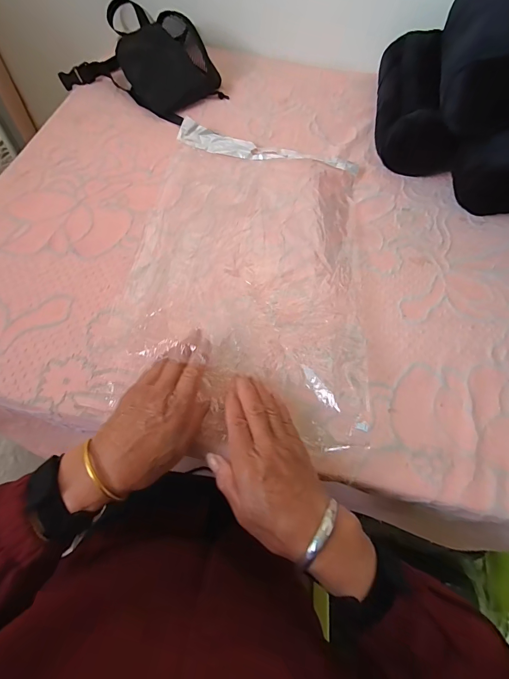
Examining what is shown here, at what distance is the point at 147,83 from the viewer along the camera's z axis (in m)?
0.570

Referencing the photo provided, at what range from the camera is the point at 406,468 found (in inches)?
14.66

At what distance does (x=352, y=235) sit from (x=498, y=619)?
2.666 feet

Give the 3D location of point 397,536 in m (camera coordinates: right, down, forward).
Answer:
(0.313, 0.430, 0.803)

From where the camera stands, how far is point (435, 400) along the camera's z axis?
0.409 metres

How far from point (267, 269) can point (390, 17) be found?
33.36 inches

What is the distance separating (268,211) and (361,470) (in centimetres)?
35.4

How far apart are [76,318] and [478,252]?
0.570 meters

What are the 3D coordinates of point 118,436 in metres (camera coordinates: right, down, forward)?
(-0.119, 0.083, 0.298)

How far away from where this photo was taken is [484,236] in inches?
20.51

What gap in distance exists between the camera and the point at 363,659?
27.8cm

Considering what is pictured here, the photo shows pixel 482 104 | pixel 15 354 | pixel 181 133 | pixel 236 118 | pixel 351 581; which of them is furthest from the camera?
pixel 236 118

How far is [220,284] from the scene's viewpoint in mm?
426

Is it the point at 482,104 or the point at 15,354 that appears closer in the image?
the point at 15,354

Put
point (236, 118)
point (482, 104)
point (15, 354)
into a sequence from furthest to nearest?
point (236, 118) > point (482, 104) > point (15, 354)

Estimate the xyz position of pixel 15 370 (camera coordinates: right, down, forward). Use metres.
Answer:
(-0.266, 0.032, 0.368)

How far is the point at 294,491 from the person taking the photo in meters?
0.298

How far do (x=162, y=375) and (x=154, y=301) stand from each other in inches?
4.50

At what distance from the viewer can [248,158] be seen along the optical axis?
0.535 metres

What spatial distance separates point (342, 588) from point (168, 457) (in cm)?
16.8

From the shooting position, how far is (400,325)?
0.445 meters

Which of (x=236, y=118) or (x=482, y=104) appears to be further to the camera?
(x=236, y=118)

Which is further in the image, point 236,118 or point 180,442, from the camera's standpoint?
point 236,118
